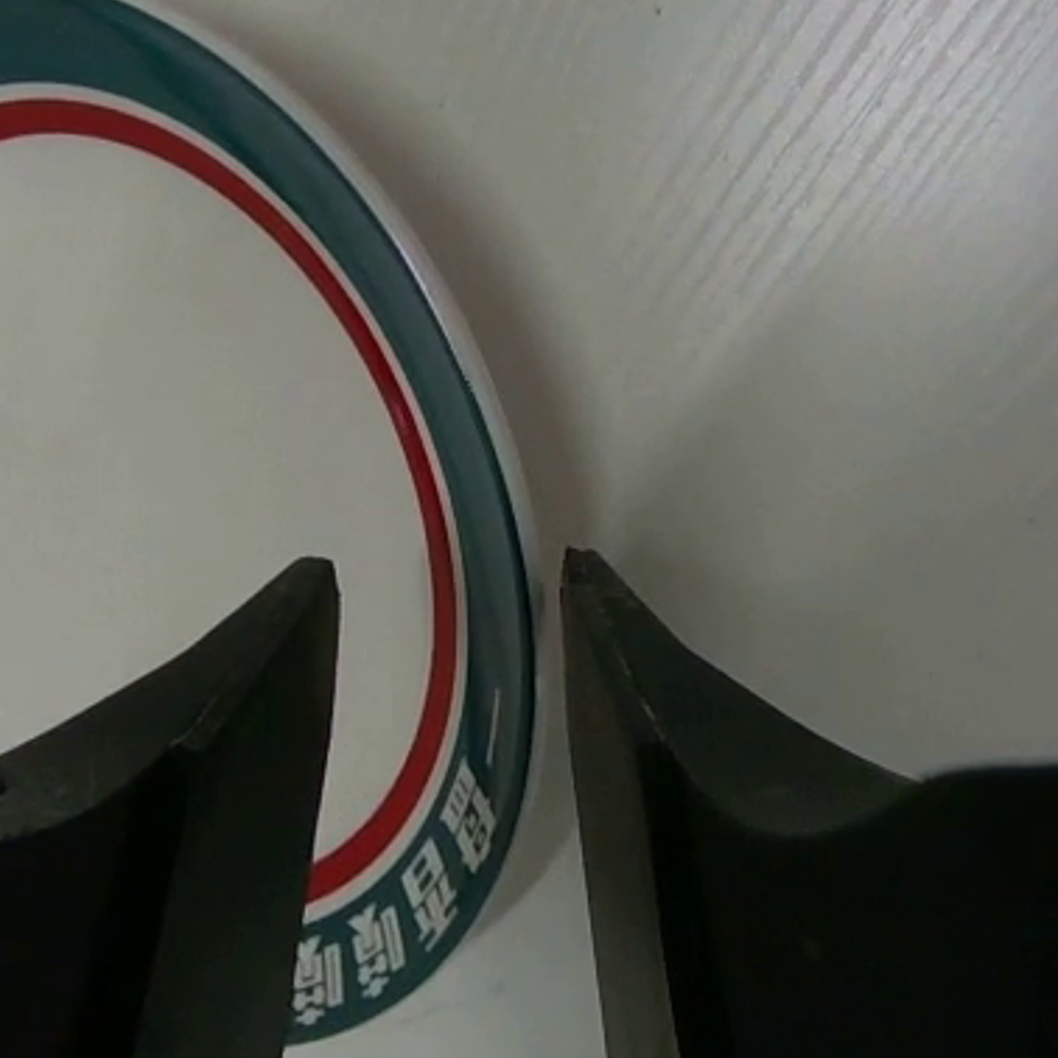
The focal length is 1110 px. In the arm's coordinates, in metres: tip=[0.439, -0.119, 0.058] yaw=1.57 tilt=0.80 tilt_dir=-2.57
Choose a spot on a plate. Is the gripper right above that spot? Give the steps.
Plate: at (118, 454)
Going straight down, the gripper lands at: (516, 536)
Error right in the image: about -0.085 m
Error up in the image: about 0.002 m
Image right, in the arm's axes = (cos(yaw), sin(yaw)) = (cos(1.57), sin(1.57)) = (0.001, 1.000)
Image up, in the arm's axes = (-sin(yaw), cos(yaw)) = (-1.000, 0.001)
Move = error right * image right + error up * image up = -0.085 * (0.001, 1.000) + 0.002 * (-1.000, 0.001) = (-0.002, -0.085) m
Target = tip + move = (0.439, -0.119) + (-0.002, -0.085) = (0.437, -0.204) m
Length of the move = sqrt((-0.002)^2 + (-0.085)^2) = 0.085 m
Lined up (within 0.02 m)? 0.085 >= 0.02, so no
